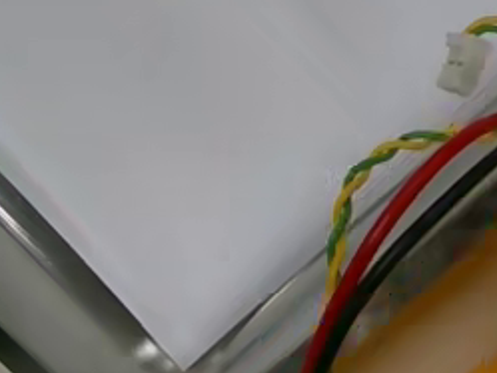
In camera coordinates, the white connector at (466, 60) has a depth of 21 centimeters.
